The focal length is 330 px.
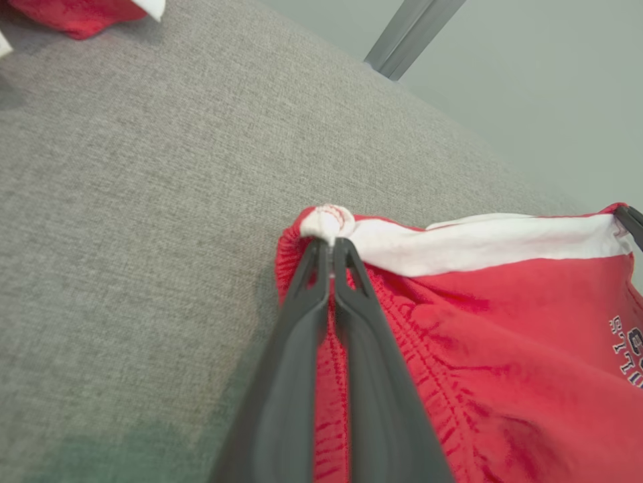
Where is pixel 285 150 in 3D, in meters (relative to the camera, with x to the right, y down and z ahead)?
(-0.017, -0.045, 0.160)

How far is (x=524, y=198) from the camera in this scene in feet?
0.941

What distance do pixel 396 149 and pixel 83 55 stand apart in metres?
0.171

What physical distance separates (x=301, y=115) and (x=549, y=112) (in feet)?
2.093

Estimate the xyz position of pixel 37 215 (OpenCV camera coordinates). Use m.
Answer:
(-0.087, -0.008, 0.096)

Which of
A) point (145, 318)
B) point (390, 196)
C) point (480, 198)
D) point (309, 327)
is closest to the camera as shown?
point (309, 327)

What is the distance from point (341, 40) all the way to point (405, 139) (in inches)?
15.72

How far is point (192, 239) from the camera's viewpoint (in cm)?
11.7

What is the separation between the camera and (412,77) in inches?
22.52

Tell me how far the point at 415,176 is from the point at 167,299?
0.162m

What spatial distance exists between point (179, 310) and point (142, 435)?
0.035 metres

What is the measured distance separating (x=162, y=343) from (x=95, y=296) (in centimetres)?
2.4

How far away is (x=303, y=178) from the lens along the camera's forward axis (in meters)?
0.157

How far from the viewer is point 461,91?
1.922ft

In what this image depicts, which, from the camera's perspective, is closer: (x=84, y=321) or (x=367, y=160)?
(x=84, y=321)

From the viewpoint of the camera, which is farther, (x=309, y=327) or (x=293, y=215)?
(x=293, y=215)

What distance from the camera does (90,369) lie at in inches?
3.46

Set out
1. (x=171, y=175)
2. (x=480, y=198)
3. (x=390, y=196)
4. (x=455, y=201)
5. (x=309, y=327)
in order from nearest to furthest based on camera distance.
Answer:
(x=309, y=327)
(x=171, y=175)
(x=390, y=196)
(x=455, y=201)
(x=480, y=198)

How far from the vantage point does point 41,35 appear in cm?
12.2

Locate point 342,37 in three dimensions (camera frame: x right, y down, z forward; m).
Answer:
(0.035, -0.336, 0.523)

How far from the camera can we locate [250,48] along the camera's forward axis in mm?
188

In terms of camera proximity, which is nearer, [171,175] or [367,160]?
[171,175]

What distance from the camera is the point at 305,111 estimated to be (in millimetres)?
184
